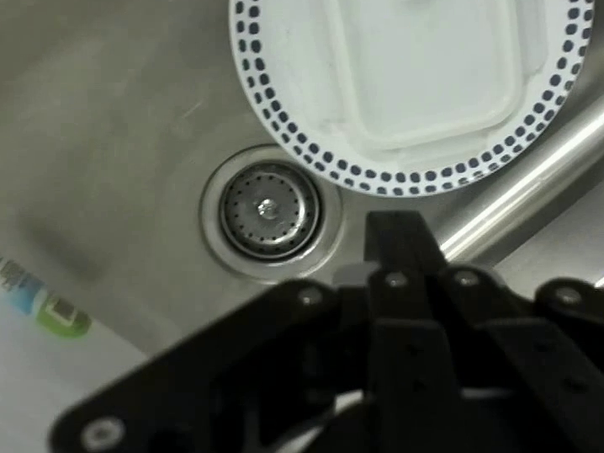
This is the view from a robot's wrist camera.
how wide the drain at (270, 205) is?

0.079m

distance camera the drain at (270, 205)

0.494m

